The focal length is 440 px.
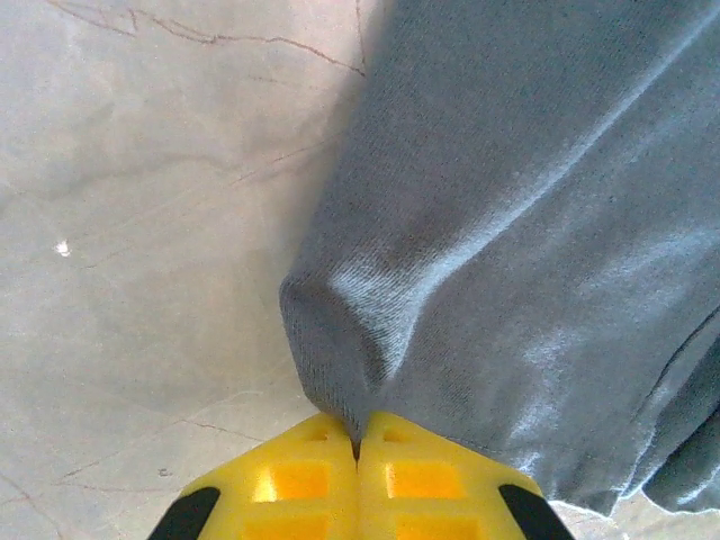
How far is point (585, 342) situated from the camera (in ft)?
0.407

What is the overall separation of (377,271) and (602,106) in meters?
0.058

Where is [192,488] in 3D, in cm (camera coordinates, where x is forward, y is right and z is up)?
(6.4, -2.3, -3.2)

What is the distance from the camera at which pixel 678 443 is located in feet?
0.504

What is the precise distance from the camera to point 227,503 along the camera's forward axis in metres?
0.060

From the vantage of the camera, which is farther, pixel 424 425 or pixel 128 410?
pixel 424 425

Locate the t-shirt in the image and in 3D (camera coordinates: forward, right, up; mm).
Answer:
[518,225], at (102, 38, 11)

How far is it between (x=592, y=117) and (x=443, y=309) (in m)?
0.052

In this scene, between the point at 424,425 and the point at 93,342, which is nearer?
the point at 93,342

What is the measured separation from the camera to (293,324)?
0.302 feet

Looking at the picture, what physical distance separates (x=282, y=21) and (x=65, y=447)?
94 mm

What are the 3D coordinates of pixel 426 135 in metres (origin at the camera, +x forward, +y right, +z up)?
(0.086, 0.014, 0.026)

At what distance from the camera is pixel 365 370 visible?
100 mm

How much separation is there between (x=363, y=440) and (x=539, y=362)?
66 mm

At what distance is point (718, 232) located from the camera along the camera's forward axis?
120 mm

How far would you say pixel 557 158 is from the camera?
0.093m

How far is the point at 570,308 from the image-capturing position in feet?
0.385

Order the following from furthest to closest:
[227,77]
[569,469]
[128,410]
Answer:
[569,469], [128,410], [227,77]
